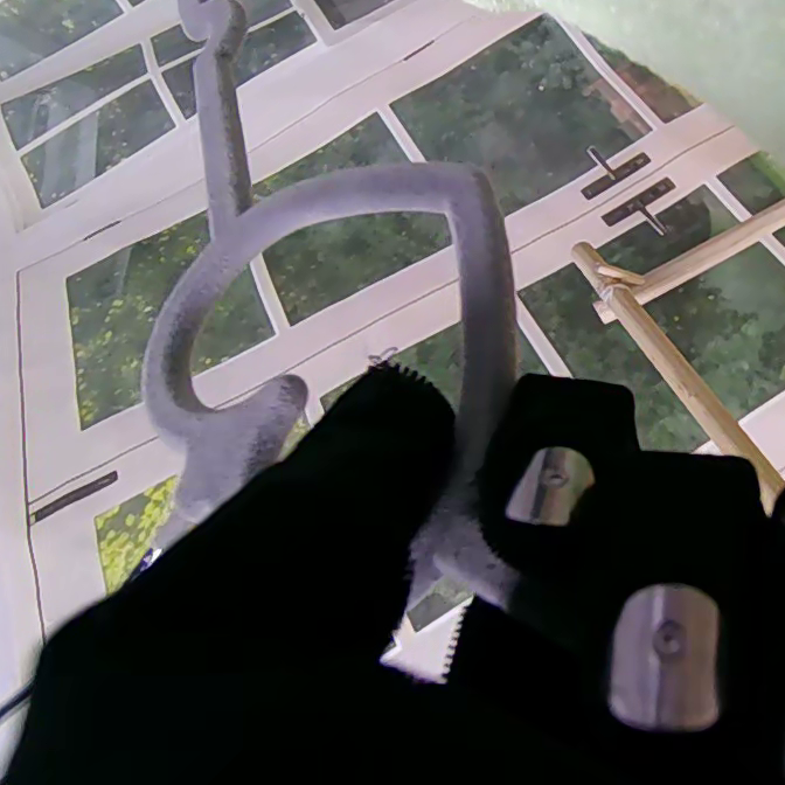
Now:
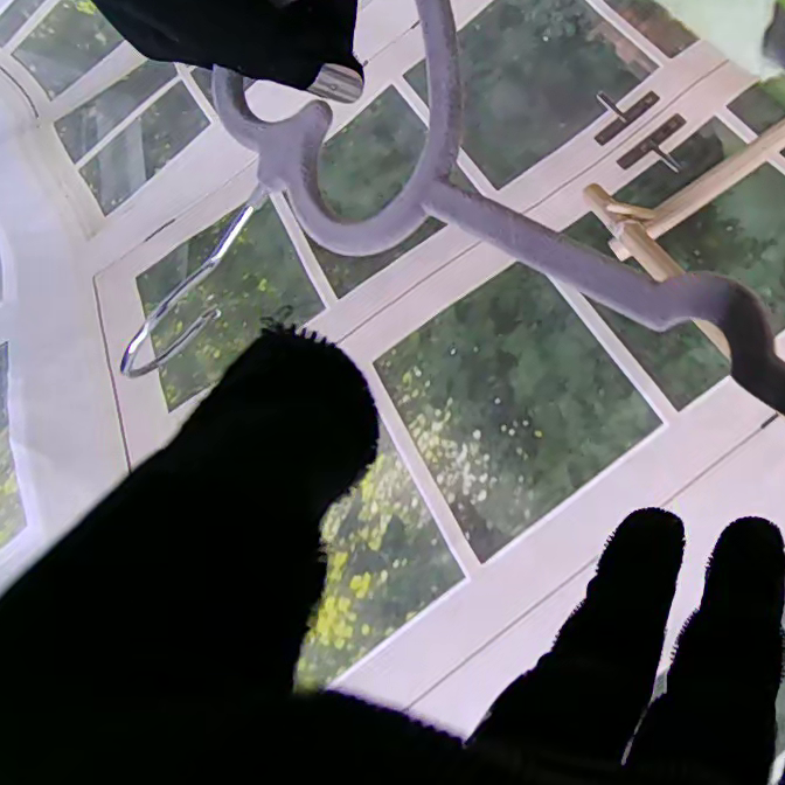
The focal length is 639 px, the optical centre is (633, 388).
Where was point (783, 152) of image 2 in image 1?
[775, 232]
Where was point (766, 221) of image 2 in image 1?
[749, 294]
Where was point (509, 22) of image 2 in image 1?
[506, 67]
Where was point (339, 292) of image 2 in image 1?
[292, 319]
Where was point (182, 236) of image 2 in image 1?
[126, 240]
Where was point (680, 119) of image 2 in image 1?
[669, 183]
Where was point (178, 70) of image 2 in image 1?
[148, 69]
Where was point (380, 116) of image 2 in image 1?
[360, 142]
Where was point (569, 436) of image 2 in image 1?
hidden
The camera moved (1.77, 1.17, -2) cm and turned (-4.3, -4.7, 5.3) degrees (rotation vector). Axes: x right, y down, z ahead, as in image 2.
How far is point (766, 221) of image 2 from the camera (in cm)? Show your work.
Match in image 1: (749, 294)
Lens distortion: small
Without the rotation = (749, 294) rotated by (4.3, 4.7, -5.3) degrees = (794, 229)
Parallax in x = 794 - 766 = 28 px
Pixels from centre = 794 - 633 = 161 px
Depth = (focal length · move right - pixels from centre · move ahead) / parallax = (639 · 1.77 - 161 · (-2)) / 28 = (1131.03 - (-322)) / 28 = 1453.03 / 28 = 51.9 cm
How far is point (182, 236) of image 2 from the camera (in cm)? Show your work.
Match in image 1: (126, 240)
Lens distortion: small
Without the rotation = (126, 240) rotated by (4.3, 4.7, -5.3) degrees = (186, 243)
Parallax in y = 243 - 236 = 7 px, too small to triangulate
Estimated depth ≈ 67.8 cm
